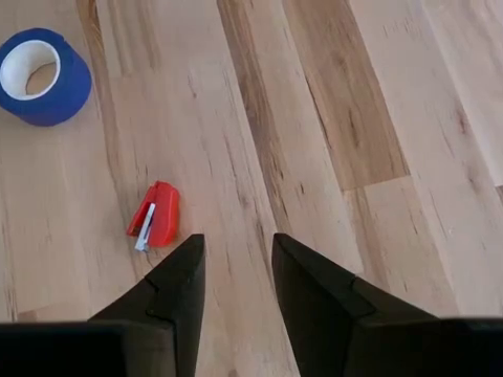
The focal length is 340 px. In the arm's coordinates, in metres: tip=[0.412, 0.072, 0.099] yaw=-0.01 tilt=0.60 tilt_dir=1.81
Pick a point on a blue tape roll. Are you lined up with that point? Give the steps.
Blue tape roll: at (38, 47)
Where the gripper would land if lowered straight down: (256, 255)
Error right in the image ~ -0.142 m
Error up in the image ~ 0.140 m
Image right, in the arm's axes = (cos(yaw), sin(yaw)) = (cos(-0.01), sin(-0.01)) = (1.000, -0.010)
Image up, in the arm's axes = (-sin(yaw), cos(yaw)) = (0.010, 1.000)
Move = error right * image right + error up * image up = -0.142 * (1.000, -0.010) + 0.140 * (0.010, 1.000) = (-0.141, 0.141) m
New position = tip + move = (0.412, 0.072) + (-0.141, 0.141) = (0.271, 0.213) m
Length of the move = sqrt((-0.141)**2 + 0.141**2) = 0.199 m
Lined up (within 0.02 m)? 0.199 >= 0.02, so no
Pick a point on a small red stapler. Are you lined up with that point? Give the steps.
Small red stapler: at (154, 225)
Where the gripper would land if lowered straight down: (256, 255)
Error right in the image ~ -0.059 m
Error up in the image ~ 0.017 m
Image right, in the arm's axes = (cos(yaw), sin(yaw)) = (cos(-0.01), sin(-0.01)) = (1.000, -0.010)
Image up, in the arm's axes = (-sin(yaw), cos(yaw)) = (0.010, 1.000)
Move = error right * image right + error up * image up = -0.059 * (1.000, -0.010) + 0.017 * (0.010, 1.000) = (-0.059, 0.018) m
New position = tip + move = (0.412, 0.072) + (-0.059, 0.018) = (0.353, 0.090) m
Length of the move = sqrt((-0.059)**2 + 0.018**2) = 0.062 m
Lined up (within 0.02 m)? 0.062 >= 0.02, so no
